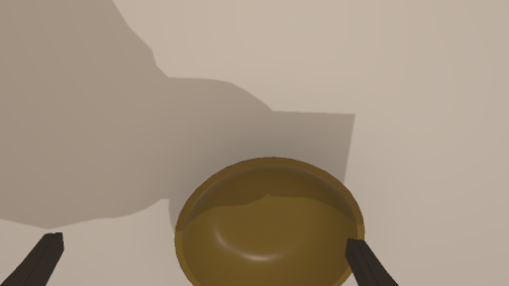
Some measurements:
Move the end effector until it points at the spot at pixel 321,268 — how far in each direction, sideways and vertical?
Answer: 5.1 cm right, 4.0 cm down.
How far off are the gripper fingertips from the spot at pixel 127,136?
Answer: 6.2 cm.
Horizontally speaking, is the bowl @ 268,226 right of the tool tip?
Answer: Yes.
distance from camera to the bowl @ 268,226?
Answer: 18.6 cm.
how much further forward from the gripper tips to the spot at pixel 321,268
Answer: 3.3 cm.
